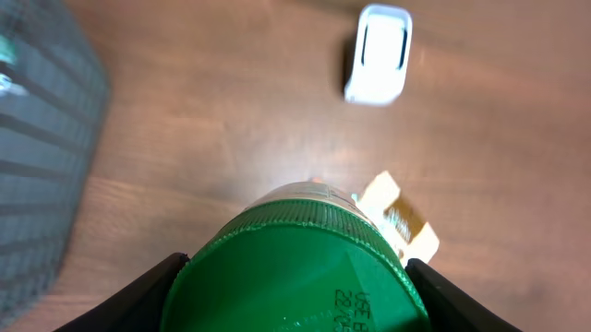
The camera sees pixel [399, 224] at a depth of 510 mm.
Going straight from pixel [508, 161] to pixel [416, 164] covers 201 mm.
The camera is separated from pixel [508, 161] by 577 mm.
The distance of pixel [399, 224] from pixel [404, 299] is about 470 mm.
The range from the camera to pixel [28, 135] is 299 mm.
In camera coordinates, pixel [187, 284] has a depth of 73 mm.
